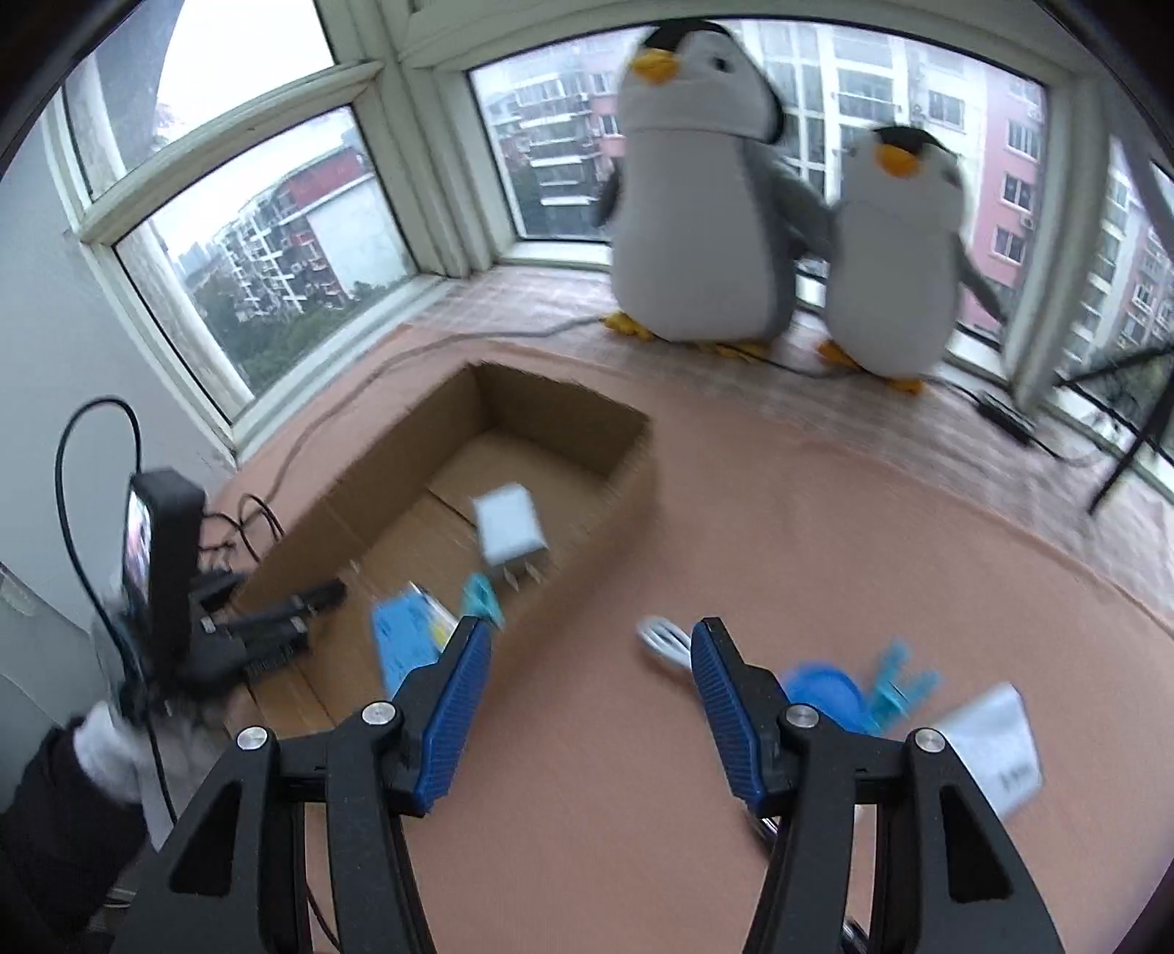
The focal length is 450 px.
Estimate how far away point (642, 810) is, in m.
0.18
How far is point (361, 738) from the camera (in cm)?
6.3
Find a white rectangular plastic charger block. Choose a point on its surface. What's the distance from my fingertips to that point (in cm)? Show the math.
Where the fingertips would meet: pixel (593, 634), depth ~ 12.9 cm
White rectangular plastic charger block: pixel (507, 518), depth ~ 26.3 cm
Ahead = object depth - fingertip depth = 26.3 - 12.9 = 13.4 cm
Right of the fingertips ~ -4.9 cm
Down from the fingertips ~ -3.1 cm
Distance = sqrt(ahead**2 + right**2 + down**2) = sqrt(13.4**2 + (-4.9)**2 + (-3.1)**2) = 14.6 cm
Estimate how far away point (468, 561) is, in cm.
28.3
